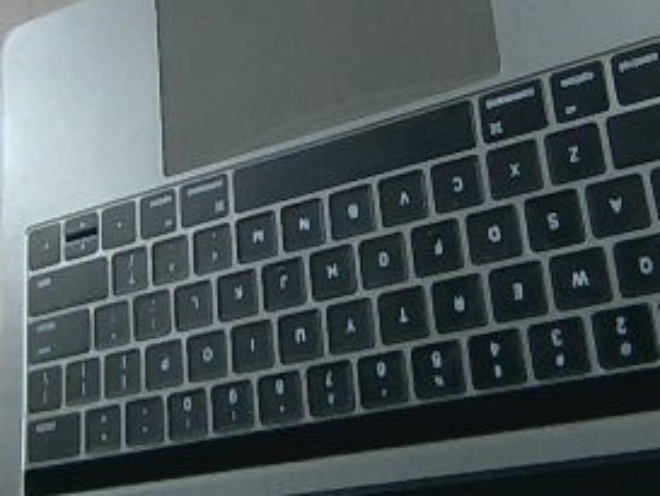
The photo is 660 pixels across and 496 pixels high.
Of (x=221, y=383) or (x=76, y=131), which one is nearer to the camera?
(x=221, y=383)

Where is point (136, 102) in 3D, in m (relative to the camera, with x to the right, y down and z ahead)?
(-0.076, -0.057, 0.432)

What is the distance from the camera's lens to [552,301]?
0.332m

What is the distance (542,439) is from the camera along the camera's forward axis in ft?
1.065

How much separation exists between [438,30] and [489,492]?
14.8 centimetres

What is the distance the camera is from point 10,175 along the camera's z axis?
0.458 metres

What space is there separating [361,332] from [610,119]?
3.99 inches

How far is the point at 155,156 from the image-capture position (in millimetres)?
421

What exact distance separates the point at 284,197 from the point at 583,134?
0.347 ft

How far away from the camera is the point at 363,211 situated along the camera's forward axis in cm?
37.0

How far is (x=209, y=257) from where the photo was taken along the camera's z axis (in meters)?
0.398

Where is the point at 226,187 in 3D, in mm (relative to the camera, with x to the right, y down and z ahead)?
(-38, -22, 401)

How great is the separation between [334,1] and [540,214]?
0.372 feet

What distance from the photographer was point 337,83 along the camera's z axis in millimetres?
386

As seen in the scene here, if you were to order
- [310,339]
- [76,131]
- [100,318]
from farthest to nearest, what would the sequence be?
[76,131] > [100,318] > [310,339]

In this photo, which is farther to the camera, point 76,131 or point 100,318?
point 76,131

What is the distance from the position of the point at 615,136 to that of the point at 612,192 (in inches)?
0.66

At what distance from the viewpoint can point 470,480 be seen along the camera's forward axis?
33.4cm

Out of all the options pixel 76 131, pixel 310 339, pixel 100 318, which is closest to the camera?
pixel 310 339

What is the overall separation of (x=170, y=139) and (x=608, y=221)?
17.1 centimetres

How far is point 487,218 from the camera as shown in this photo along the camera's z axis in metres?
0.347

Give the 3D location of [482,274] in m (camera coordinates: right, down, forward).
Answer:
(0.046, 0.008, 0.345)
